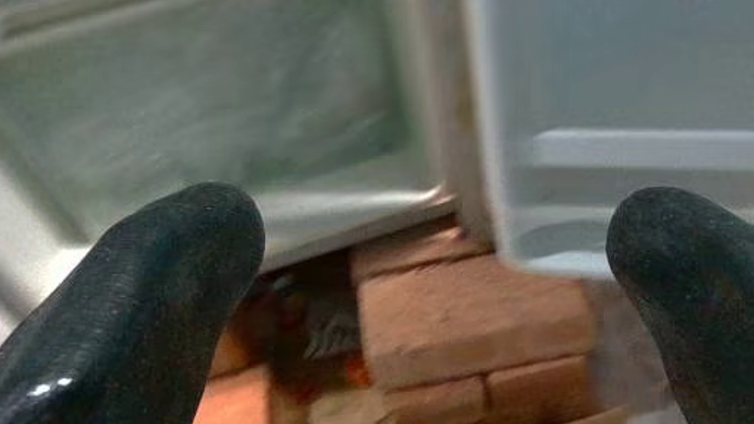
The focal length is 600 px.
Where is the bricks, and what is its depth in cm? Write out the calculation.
Location: (471, 329)
Opposite edges: (362, 340), (584, 293)
Size in the image = √((584 − 362)² + (340 − 293)²) = 227 px
Actual size ≈ 20.4 cm
Depth = focal length × actual size / size in the image = 600 × 20.4 / 227 = 53.9 cm
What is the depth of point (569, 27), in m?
0.345
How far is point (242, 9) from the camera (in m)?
0.511
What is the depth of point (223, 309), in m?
0.090
